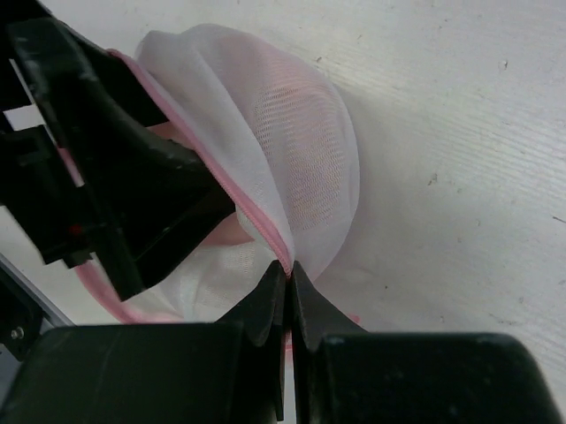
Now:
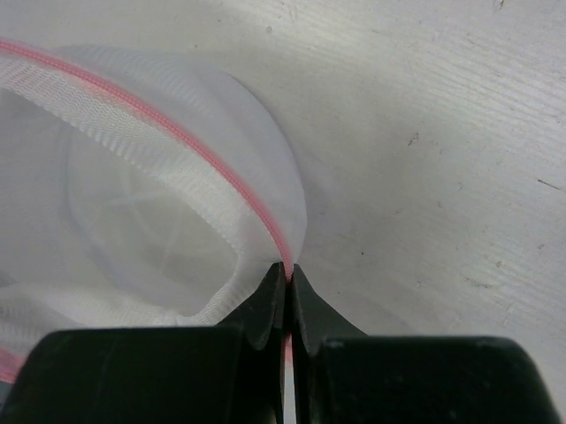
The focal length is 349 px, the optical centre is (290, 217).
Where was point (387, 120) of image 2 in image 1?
[408, 163]
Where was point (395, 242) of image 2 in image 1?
[418, 276]
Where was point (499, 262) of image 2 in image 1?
[521, 298]
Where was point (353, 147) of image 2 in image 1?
[377, 186]
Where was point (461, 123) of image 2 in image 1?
[476, 165]
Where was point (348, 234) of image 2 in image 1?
[372, 268]
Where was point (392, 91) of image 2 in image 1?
[412, 138]
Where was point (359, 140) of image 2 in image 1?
[383, 181]
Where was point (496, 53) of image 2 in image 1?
[504, 105]
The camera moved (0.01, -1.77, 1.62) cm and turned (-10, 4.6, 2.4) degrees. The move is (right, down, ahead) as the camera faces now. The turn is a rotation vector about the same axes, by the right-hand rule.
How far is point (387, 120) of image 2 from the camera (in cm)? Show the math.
Same point in image 1: (408, 163)
Lens distortion: small
Without the rotation = (408, 163) rotated by (10, -4.6, -2.4) degrees = (378, 96)
Disparity in y = 96 − 120 = -24 px
Pixels from centre = 96 − 217 = -121 px
Depth = (focal length × move down − pixels from centre × move ahead) ÷ disparity = (349 × (-1.77) − (-121) × 1.62) ÷ (-24) = (-617.73 − (-196.02)) ÷ (-24) = -421.71 ÷ (-24) = 17.6 cm
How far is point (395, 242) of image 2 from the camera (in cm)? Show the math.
Same point in image 1: (418, 276)
Lens distortion: small
Without the rotation = (418, 276) rotated by (10, -4.6, -2.4) degrees = (387, 209)
Disparity in y = 209 − 242 = -33 px
Pixels from centre = 209 − 217 = -8 px
Depth = (focal length × move down − pixels from centre × move ahead) ÷ disparity = (349 × (-1.77) − (-8) × 1.62) ÷ (-33) = (-617.73 − (-12.96)) ÷ (-33) = -604.77 ÷ (-33) = 18.3 cm
